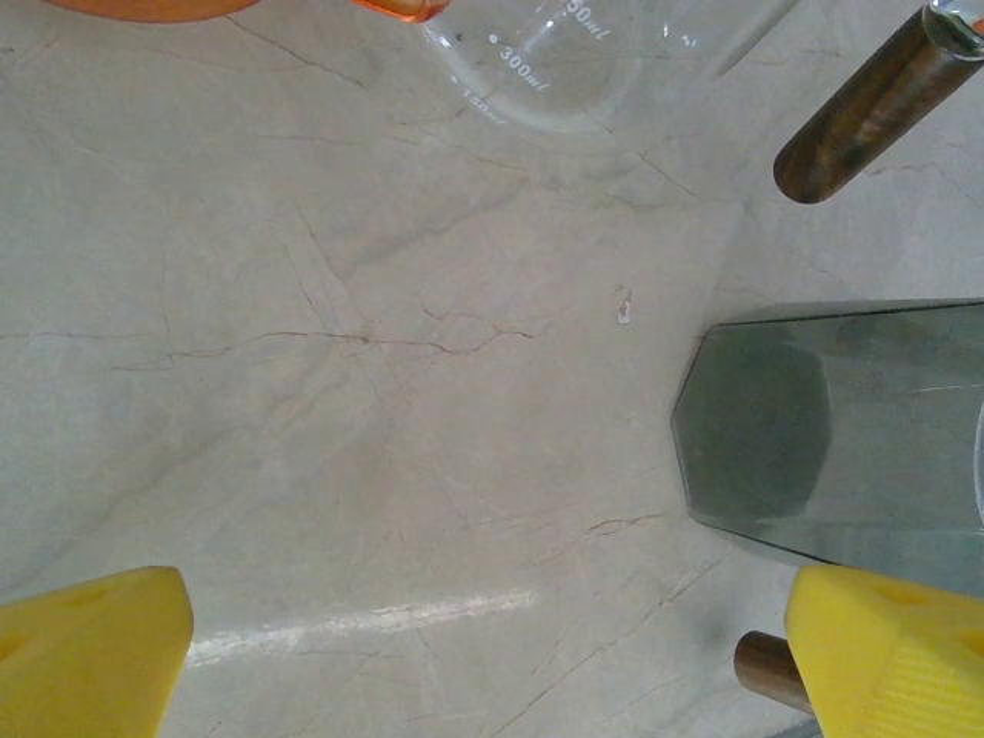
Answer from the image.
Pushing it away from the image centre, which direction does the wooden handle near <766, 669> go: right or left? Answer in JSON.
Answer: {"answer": "right"}
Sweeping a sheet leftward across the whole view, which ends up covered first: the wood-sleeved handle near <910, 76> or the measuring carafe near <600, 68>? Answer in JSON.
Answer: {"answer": "the wood-sleeved handle"}
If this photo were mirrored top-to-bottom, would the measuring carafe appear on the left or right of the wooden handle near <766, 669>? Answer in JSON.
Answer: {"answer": "left"}
